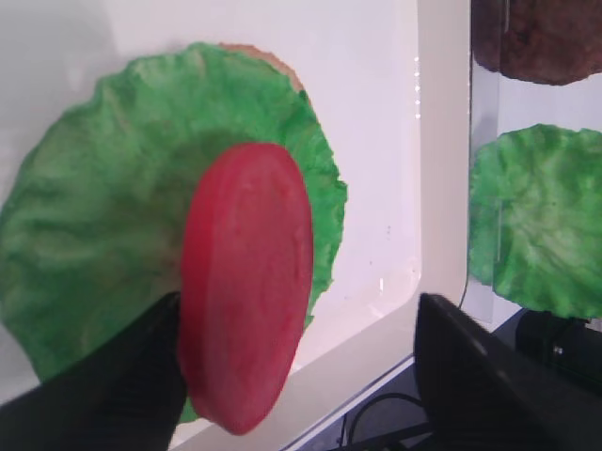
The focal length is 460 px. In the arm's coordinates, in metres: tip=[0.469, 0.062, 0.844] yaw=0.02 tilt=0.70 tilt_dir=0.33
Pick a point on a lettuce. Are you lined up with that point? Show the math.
Lettuce: at (93, 244)
Spot straight below the gripper: (279, 297)
Gap right in the picture ≈ -0.039 m
Gap up in the picture ≈ 0.016 m
Picture right, in the arm's axes = (cos(yaw), sin(yaw)) = (cos(0.02), sin(0.02)) = (1.000, 0.020)
Picture up, in the arm's axes = (-sin(yaw), cos(yaw)) = (-0.020, 1.000)
Move = gap right × picture right + gap up × picture up = -0.039 × (1.000, 0.020) + 0.016 × (-0.020, 1.000) = (-0.039, 0.015) m
Target = tip + move = (0.469, 0.062) + (-0.039, 0.015) = (0.430, 0.077) m
Length of the move = √((-0.039)² + 0.015²) = 0.042 m
Lined up (within 0.02 m)? 0.042 ≥ 0.02, so no
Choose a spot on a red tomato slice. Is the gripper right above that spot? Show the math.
Red tomato slice: at (246, 283)
Spot straight below the gripper: (279, 297)
Gap right in the picture ≈ -0.014 m
Gap up in the picture ≈ 0.009 m
Picture right, in the arm's axes = (cos(yaw), sin(yaw)) = (cos(0.02), sin(0.02)) = (1.000, 0.020)
Picture up, in the arm's axes = (-sin(yaw), cos(yaw)) = (-0.020, 1.000)
Move = gap right × picture right + gap up × picture up = -0.014 × (1.000, 0.020) + 0.009 × (-0.020, 1.000) = (-0.014, 0.009) m
Target = tip + move = (0.469, 0.062) + (-0.014, 0.009) = (0.455, 0.071) m
Length of the move = √((-0.014)² + 0.009²) = 0.017 m
Lined up (within 0.02 m)? 0.017 < 0.02, so yes
